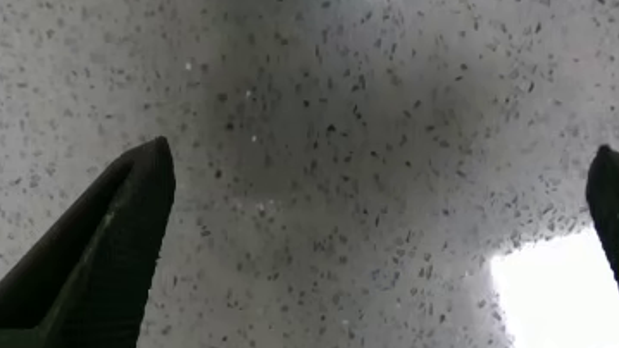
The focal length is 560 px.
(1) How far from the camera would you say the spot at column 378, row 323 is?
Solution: 21.8 cm.
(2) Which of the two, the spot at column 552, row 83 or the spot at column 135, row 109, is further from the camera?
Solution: The spot at column 135, row 109.
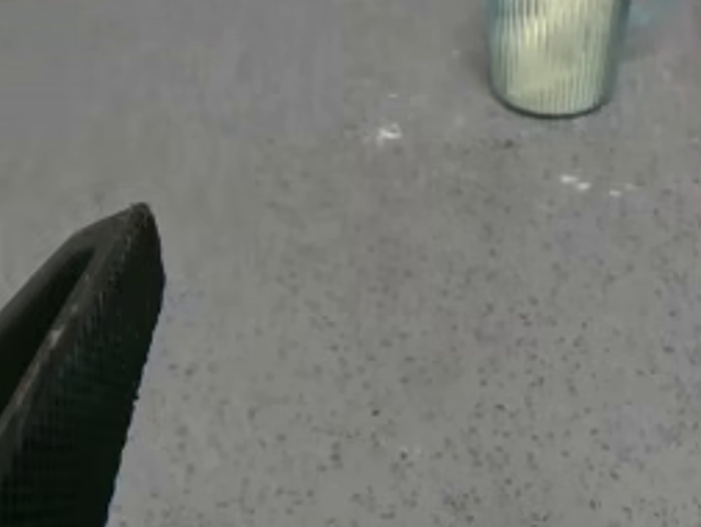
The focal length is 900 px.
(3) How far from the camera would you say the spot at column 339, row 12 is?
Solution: 61.2 cm.
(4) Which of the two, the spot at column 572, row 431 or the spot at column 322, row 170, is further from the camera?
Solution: The spot at column 322, row 170.
